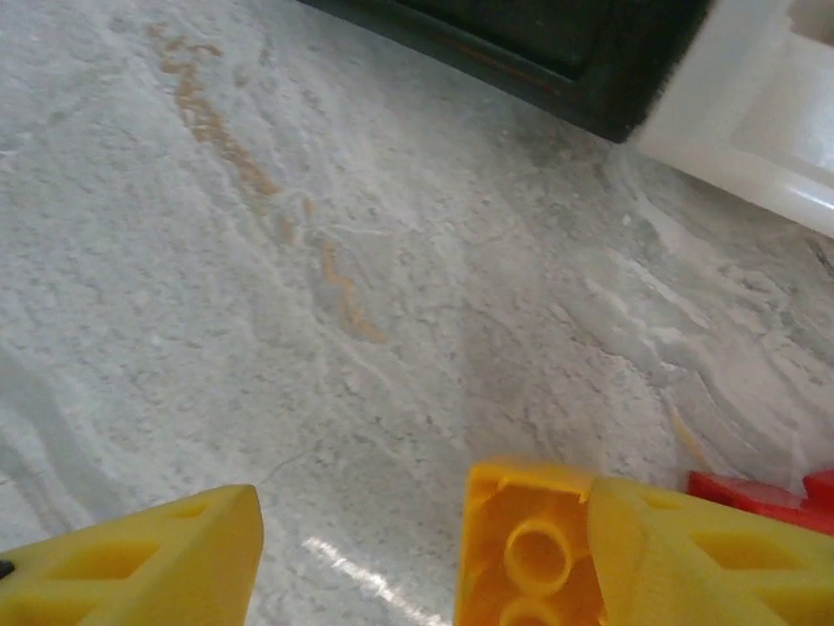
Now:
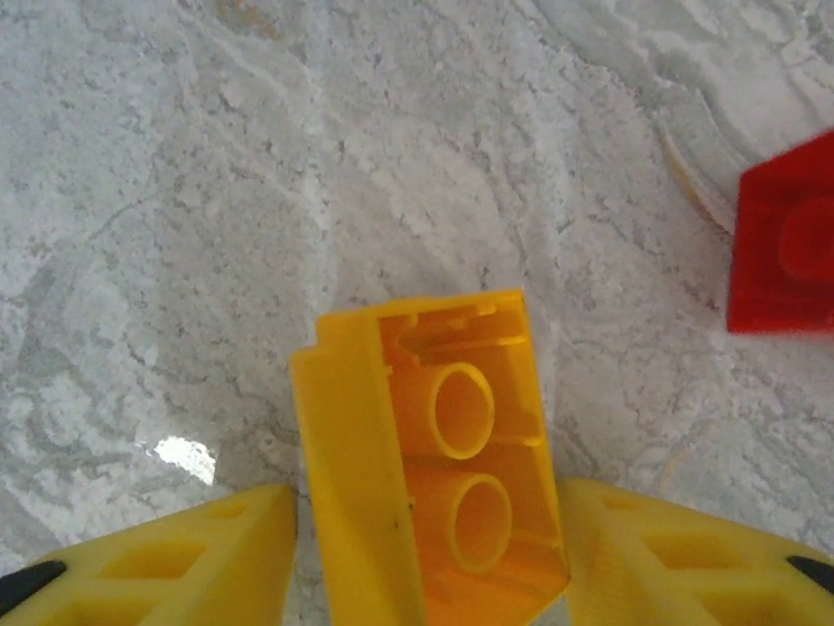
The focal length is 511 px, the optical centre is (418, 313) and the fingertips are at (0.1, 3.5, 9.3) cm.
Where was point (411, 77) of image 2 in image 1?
[477, 368]
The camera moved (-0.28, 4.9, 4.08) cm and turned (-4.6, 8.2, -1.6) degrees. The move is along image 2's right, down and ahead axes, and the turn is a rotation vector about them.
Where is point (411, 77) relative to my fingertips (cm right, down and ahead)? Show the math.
Match in image 1: (477, 368)
Lens distortion: small
Without the rotation = (477, 368) rotated by (4.6, -8.2, 1.6) degrees = (402, 327)
Disparity in y = 327 − 77 = 250 px
Pixels from centre = 327 − 313 = 14 px
Depth = (focal length × move down − pixels from centre × move ahead) ÷ disparity = (511 × 4.9 − 14 × 4.08) ÷ 250 = (2503.9 − 57.12) ÷ 250 = 2446.78 ÷ 250 = 9.8 cm
Right of the camera = (x − centre x) × depth ÷ focal length = (411 − 418) × 9.8 ÷ 511 = -0.1 cm
Down from the camera = (y − centre y) × depth ÷ focal length = (77 − 313) × 9.8 ÷ 511 = -4.5 cm
Offset = (right, down, depth) − fingertips = (-0.1, -4.5, 9.8) − (0.1, 3.5, 9.3) = (-0.2, -8.0, 0.5) cm
Between the fingers? no
